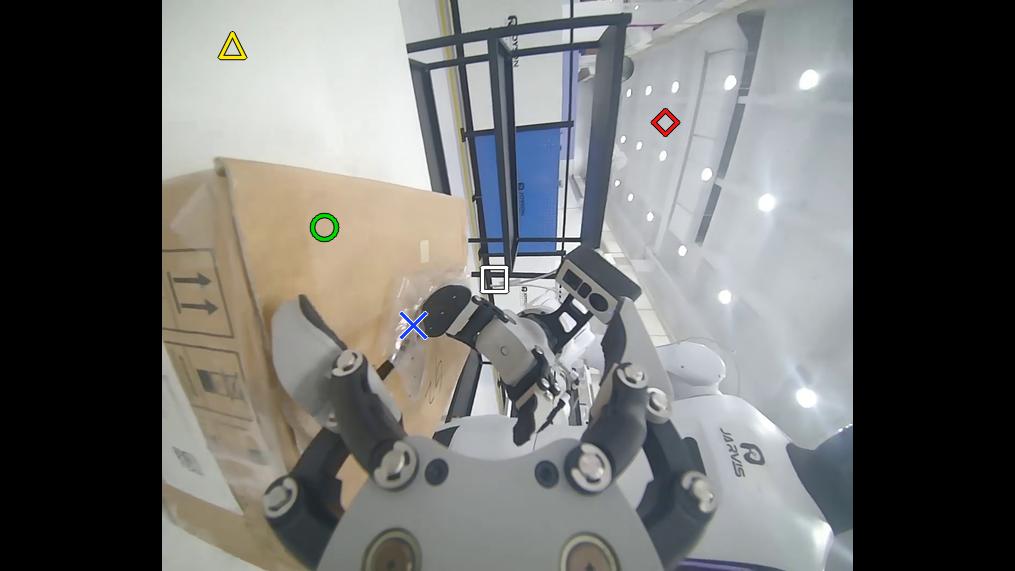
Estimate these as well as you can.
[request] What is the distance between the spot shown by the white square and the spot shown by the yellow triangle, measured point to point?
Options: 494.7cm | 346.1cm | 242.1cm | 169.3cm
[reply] 346.1cm
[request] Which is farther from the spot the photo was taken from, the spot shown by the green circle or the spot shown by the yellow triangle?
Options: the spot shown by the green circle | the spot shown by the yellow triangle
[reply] the spot shown by the yellow triangle
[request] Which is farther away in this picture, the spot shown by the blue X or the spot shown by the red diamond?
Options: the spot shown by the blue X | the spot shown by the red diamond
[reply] the spot shown by the red diamond
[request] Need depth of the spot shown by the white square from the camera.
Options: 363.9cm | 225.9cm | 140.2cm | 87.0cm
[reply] 363.9cm
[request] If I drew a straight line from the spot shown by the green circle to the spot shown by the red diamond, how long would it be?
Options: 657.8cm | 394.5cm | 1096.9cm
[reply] 657.8cm
